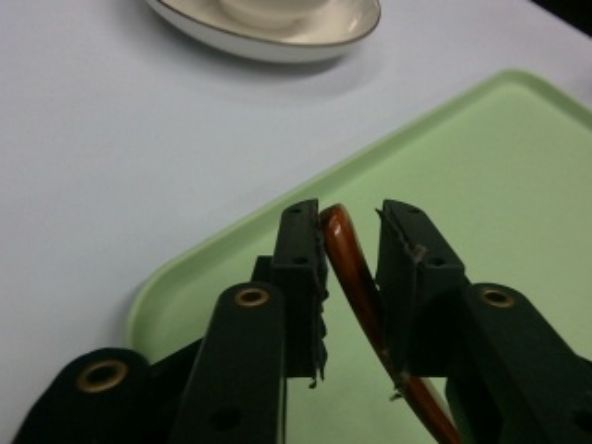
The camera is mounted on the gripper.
**Question:** Please verify whether the lens is less than 0.1 m from the tray at column 548, row 213.
Options: Yes | No
**Answer:** No

**Question:** What depth would a depth sensor at the camera report for the surface at column 404, row 324?
Options: 0.081 m | 0.154 m
**Answer:** 0.081 m

**Question:** Has the spoon at column 346, row 254 got more than 0.037 m of space between it and the camera?
Options: No | Yes
**Answer:** Yes

**Question:** From the camera, how far is the surface at column 185, row 370?
Options: 0.113 m | 0.069 m
**Answer:** 0.069 m

**Question:** Which is more close to camera, the surface at column 507, row 63 or the surface at column 69, row 322?
Options: the surface at column 69, row 322 | the surface at column 507, row 63
**Answer:** the surface at column 69, row 322

**Question:** What's the camera depth reading for the surface at column 185, row 30?
Options: 0.119 m | 0.058 m | 0.243 m | 0.028 m
**Answer:** 0.243 m

**Question:** how much deeper in the frame is the surface at column 243, row 24 than the surface at column 489, row 265
Options: 0.558 m | 0.135 m | 0.275 m | 0.066 m
**Answer:** 0.066 m

**Question:** Q: distance between the spoon at column 346, row 254 and the tray at column 548, row 213?
Options: 0.630 m | 0.219 m | 1.069 m | 0.371 m
**Answer:** 0.219 m

